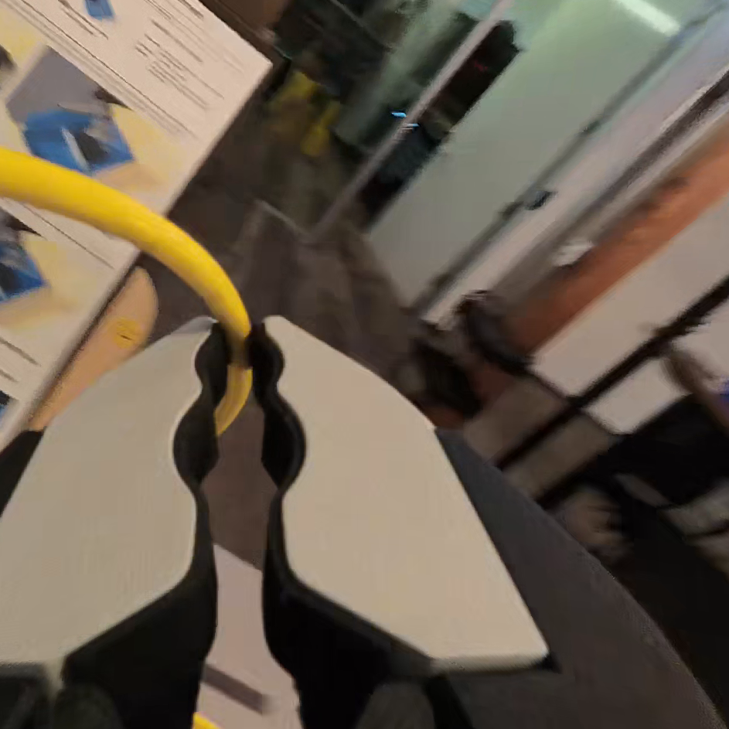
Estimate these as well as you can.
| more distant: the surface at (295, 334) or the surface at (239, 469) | surface at (239, 469) |
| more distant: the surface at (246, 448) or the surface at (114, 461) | surface at (246, 448) |
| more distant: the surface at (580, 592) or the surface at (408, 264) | surface at (408, 264) |
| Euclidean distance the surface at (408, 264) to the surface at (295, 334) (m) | 4.72 |
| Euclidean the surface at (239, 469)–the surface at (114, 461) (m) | 2.04 |
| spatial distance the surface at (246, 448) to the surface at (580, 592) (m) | 2.15 |
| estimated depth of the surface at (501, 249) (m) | 4.33 |
